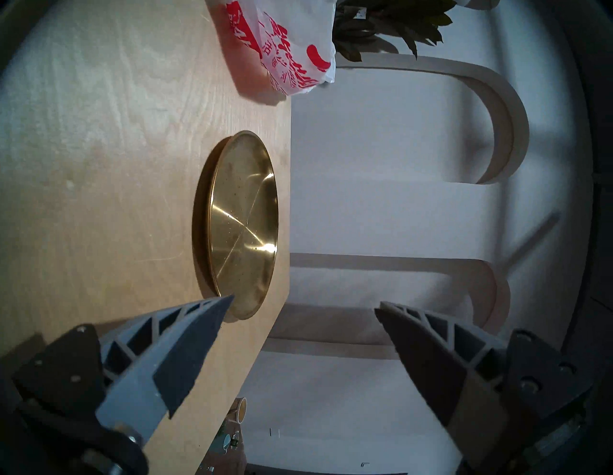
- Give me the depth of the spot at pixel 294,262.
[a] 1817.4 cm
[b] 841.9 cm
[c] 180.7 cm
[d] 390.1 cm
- [c] 180.7 cm
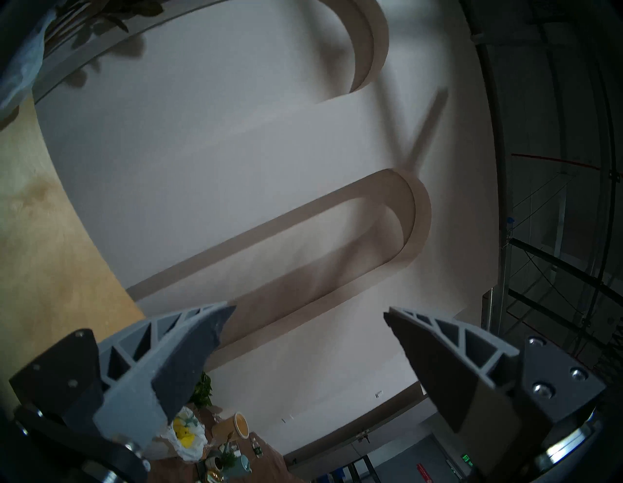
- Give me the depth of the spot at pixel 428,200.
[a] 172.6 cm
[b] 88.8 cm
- [a] 172.6 cm
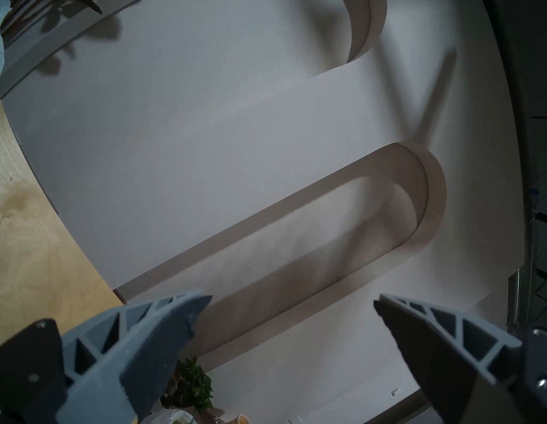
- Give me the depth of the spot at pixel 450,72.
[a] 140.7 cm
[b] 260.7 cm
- [a] 140.7 cm
